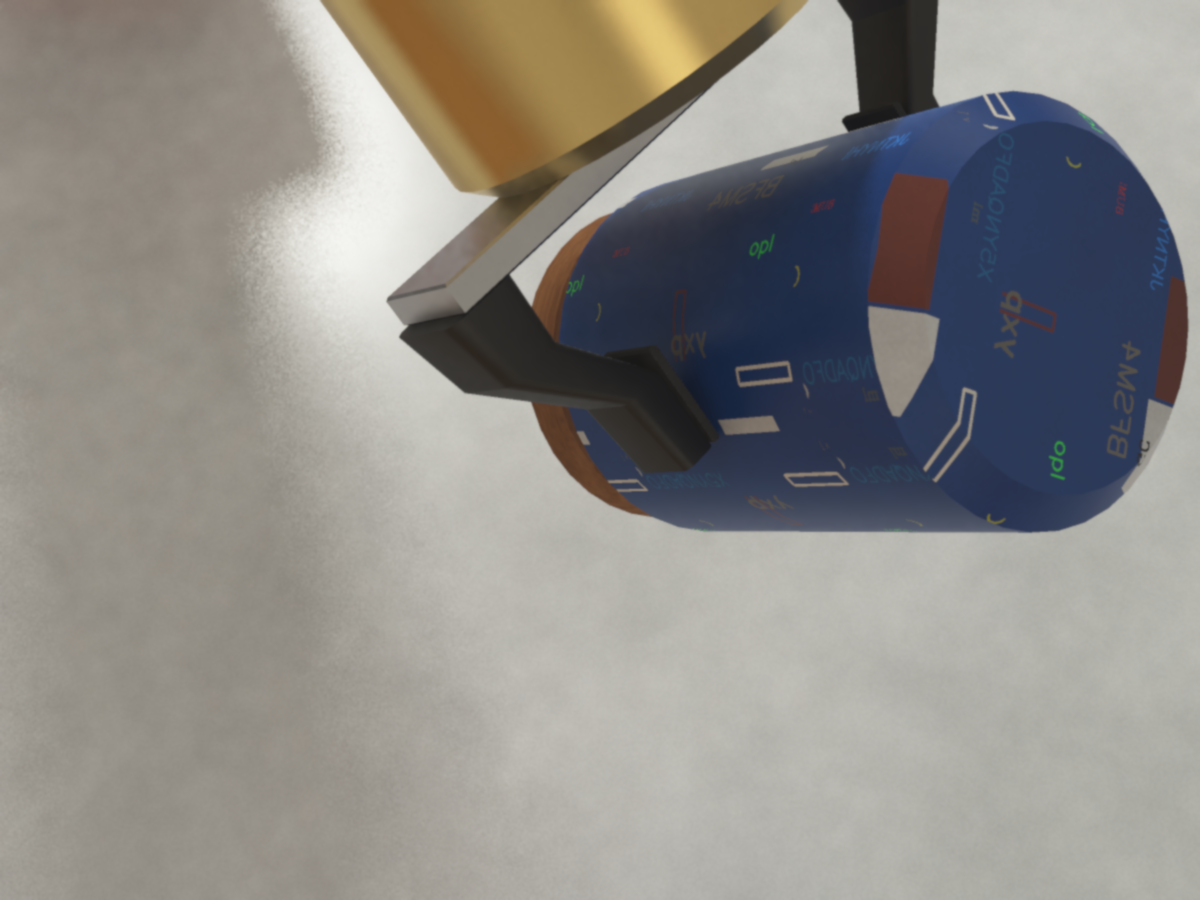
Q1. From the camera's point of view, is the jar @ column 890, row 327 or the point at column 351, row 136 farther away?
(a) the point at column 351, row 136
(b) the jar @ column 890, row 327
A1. a

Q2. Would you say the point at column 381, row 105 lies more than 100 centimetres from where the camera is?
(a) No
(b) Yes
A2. a

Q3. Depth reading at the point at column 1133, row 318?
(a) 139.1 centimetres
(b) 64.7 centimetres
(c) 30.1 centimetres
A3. c

